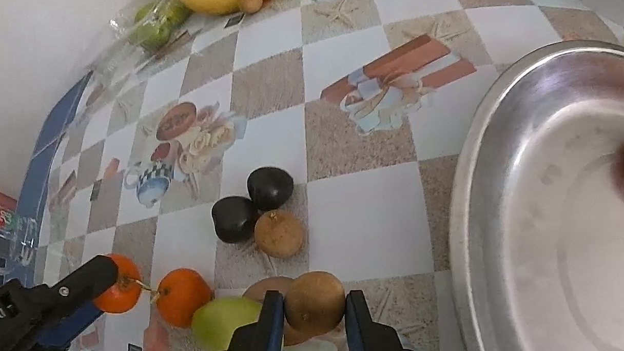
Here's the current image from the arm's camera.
As the camera sees it, how much left or right, up or down, and forward or back does the brown round fruit at pixel 316,300 need to travel to get to the dark round fruit at pixel 270,187?
[1] left 2 centimetres, up 5 centimetres and forward 6 centimetres
[2] left 2 centimetres, down 5 centimetres and forward 6 centimetres
[3] right 2 centimetres, up 5 centimetres and forward 6 centimetres
[4] right 2 centimetres, down 5 centimetres and forward 6 centimetres
[1]
Is the dark round fruit at pixel 270,187 less broad than 1.5 centimetres?
[1] No
[2] Yes
[1]
